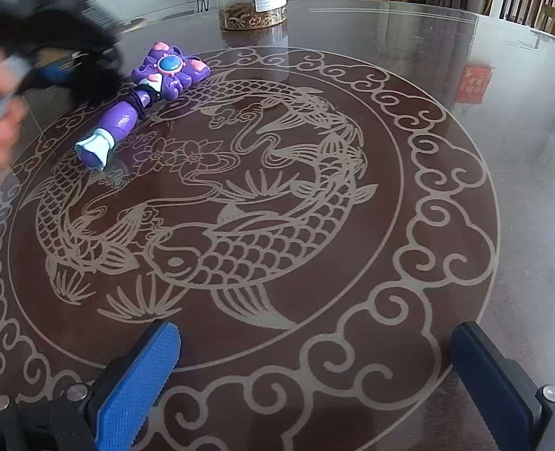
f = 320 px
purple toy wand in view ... yes
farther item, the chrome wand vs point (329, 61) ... chrome wand not found
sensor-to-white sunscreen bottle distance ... white sunscreen bottle not found
